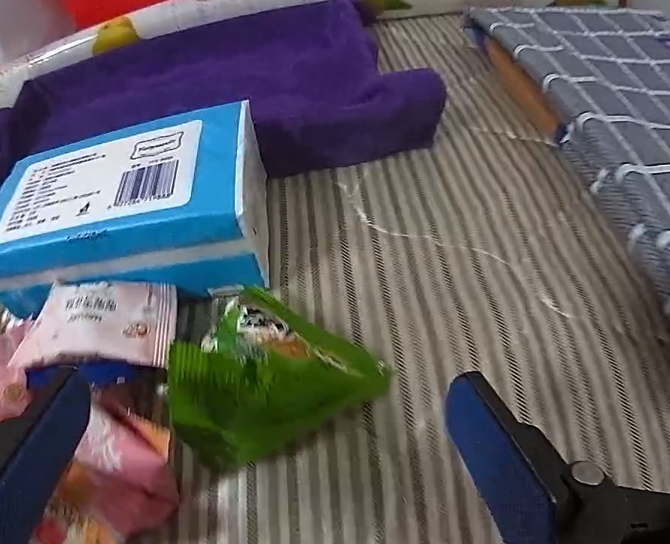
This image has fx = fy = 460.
Q1. The surface at <551, 132> — depth (inches)?
A1. 10.7 inches

Q2. Tell me the distance from the camera to the surface at <214, 179>. (in inches)
A2. 7.5 inches

Q3. the depth at the surface at <597, 175> (inches)?
A3. 9.0 inches

